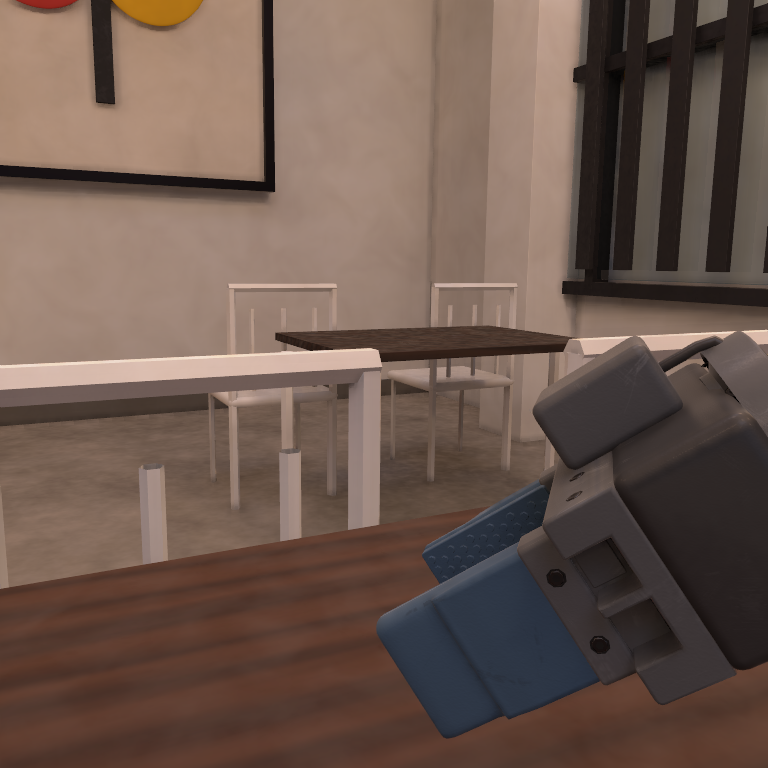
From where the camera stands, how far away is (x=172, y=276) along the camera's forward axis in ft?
15.031

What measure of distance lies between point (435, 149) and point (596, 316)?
2041 millimetres

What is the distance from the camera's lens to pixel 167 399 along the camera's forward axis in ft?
15.302

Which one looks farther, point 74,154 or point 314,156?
point 314,156

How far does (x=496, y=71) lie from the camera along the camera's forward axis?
3.986m

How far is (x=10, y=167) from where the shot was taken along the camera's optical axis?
3969mm

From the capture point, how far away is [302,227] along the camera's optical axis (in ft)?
16.140

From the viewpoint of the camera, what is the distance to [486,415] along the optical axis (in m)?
4.282

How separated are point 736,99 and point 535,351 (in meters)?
1.426

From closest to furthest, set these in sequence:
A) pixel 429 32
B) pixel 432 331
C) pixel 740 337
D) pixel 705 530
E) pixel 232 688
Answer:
pixel 705 530 → pixel 740 337 → pixel 232 688 → pixel 432 331 → pixel 429 32

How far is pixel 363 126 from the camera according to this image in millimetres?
5008

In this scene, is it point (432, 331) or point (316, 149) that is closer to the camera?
point (432, 331)

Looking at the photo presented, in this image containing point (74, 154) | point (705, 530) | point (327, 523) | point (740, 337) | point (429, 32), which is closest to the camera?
point (705, 530)

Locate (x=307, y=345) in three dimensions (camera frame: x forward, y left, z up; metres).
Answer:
(2.510, 0.264, 0.133)

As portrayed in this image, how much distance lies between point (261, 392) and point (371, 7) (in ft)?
10.737

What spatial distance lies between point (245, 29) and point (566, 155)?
7.032 feet

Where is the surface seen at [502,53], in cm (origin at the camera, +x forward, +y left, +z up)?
(392.9, -64.1, 178.7)

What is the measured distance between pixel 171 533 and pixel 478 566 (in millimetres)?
2592

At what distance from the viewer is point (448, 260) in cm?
519.2

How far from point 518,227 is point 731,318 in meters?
1.211

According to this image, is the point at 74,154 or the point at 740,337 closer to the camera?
the point at 740,337

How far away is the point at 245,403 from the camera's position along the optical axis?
282.3 cm

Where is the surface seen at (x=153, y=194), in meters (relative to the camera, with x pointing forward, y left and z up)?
(4.456, 1.413, 1.162)
